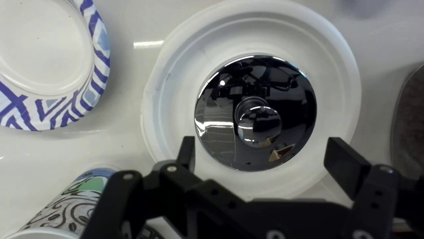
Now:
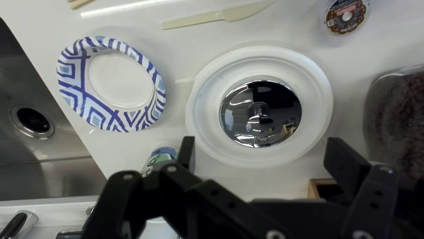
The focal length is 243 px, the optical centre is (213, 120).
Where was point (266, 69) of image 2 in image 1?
[268, 44]
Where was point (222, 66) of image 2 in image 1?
[207, 26]
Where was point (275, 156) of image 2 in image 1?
[273, 187]
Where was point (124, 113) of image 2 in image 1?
[37, 100]
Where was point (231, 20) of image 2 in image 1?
out of view
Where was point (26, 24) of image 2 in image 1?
out of view
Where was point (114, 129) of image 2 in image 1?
[10, 124]
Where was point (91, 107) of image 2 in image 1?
out of view
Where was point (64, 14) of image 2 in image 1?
out of view
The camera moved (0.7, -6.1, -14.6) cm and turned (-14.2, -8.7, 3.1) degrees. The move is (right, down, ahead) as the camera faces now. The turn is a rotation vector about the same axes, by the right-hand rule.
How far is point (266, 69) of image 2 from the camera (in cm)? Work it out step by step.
In image 1: (268, 44)
Lens distortion: small
Corrected for the turn = (268, 44) rotated by (14.2, 8.7, -3.1) degrees = (312, -40)
Shift in y = -40 - 69 = -109 px
Pixels from centre = -40 - 120 = -160 px
Depth = (focal length × move down - pixels from centre × move ahead) / shift = (243 × (-6.1) - (-160) × (-14.6)) / (-109) = (-1482.3 - 2336) / (-109) = -3818.3 / (-109) = 35.0 cm
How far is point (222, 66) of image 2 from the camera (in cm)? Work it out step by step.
In image 1: (207, 26)
Lens distortion: small
Corrected for the turn = (207, 26) rotated by (14.2, 8.7, -3.1) degrees = (238, -54)
Shift in y = -54 - 66 = -120 px
Pixels from centre = -54 - 120 = -174 px
Depth = (focal length × move down - pixels from centre × move ahead) / shift = (243 × (-6.1) - (-174) × (-14.6)) / (-120) = (-1482.3 - 2540.4) / (-120) = -4022.7 / (-120) = 33.5 cm
